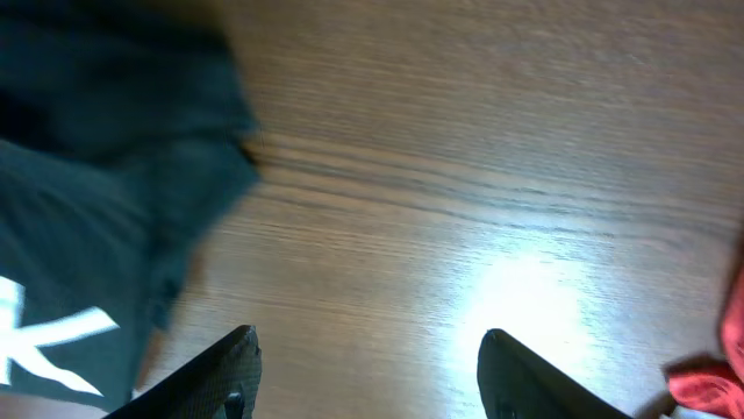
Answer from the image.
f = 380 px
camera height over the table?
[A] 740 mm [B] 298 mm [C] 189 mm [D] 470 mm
[C]
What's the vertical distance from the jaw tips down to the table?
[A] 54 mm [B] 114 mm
[B]
